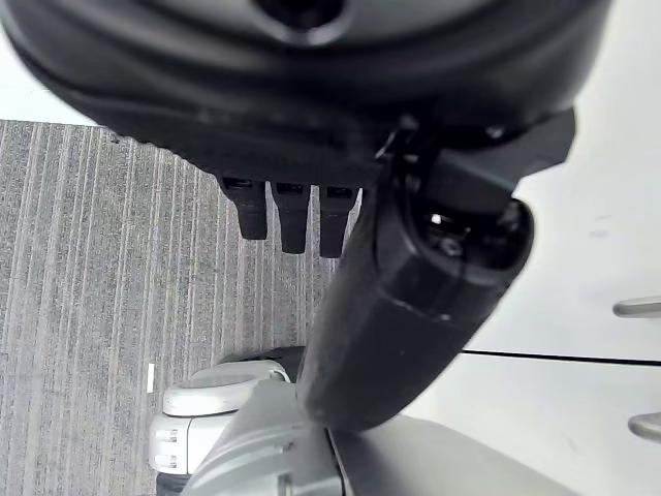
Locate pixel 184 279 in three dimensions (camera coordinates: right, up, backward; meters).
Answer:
(-0.301, -0.039, -0.592)

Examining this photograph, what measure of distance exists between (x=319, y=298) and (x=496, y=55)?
60.9cm

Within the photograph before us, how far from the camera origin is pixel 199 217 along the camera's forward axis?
619 mm

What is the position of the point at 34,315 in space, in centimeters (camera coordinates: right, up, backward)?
(-53.1, -9.8, -53.5)

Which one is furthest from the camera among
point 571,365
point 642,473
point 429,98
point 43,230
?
point 43,230

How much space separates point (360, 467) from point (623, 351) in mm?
204

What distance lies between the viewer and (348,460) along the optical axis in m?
0.087

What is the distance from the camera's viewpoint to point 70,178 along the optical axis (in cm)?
59.0

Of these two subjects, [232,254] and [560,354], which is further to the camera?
[232,254]

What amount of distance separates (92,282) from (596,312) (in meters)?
0.713

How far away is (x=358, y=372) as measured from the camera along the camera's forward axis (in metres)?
0.072

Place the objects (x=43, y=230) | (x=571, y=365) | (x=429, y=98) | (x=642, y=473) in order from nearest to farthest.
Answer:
1. (x=429, y=98)
2. (x=642, y=473)
3. (x=571, y=365)
4. (x=43, y=230)

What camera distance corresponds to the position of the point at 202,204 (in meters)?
0.625

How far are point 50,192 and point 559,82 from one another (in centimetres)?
79.0

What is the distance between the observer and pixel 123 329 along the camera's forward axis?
55.8 centimetres

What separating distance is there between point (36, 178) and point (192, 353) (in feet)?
1.435

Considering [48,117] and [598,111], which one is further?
[48,117]

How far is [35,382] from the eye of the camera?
0.523m

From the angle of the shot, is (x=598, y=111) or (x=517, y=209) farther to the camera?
(x=598, y=111)

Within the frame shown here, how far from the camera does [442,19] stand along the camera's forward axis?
0.041 metres

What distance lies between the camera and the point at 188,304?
586mm

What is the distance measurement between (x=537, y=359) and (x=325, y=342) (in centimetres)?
26.6

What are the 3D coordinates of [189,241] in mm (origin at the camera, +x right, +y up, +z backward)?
(-298, 34, -607)
